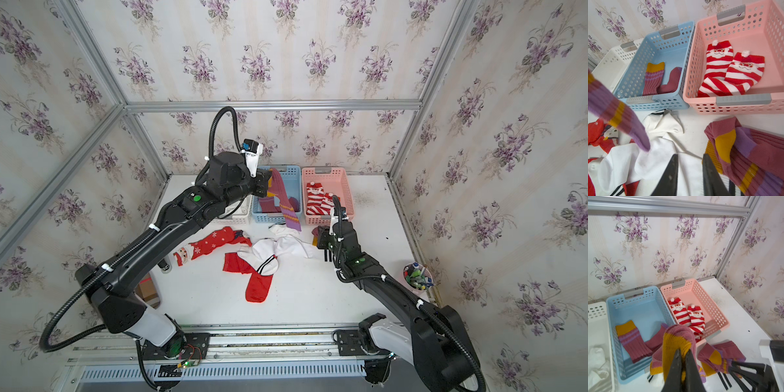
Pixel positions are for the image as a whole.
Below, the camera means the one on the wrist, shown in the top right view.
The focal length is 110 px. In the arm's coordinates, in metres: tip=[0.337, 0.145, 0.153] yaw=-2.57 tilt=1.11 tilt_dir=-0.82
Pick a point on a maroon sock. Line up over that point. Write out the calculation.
Maroon sock: pixel (768, 158)
Going straight down, the gripper lands at: (715, 171)
Gap right in the image ≈ 0.086 m
Gap up in the image ≈ 0.013 m
Image right, in the arm's axes = (cos(yaw), sin(yaw)) = (cos(-2.57), sin(-2.57)) = (-0.841, -0.541)
Image up, in the arm's axes = (-sin(yaw), cos(yaw)) = (0.541, -0.841)
Move = gap right * image right + gap up * image up = 0.086 * (-0.841, -0.541) + 0.013 * (0.541, -0.841) = (-0.065, -0.057) m
New position = tip + move = (0.337, 0.145) + (-0.065, -0.057) = (0.272, 0.088) m
Distance to move = sqrt((-0.065)^2 + (-0.057)^2) = 0.086 m
Lined up already (within 0.02 m)? 0.086 >= 0.02, so no
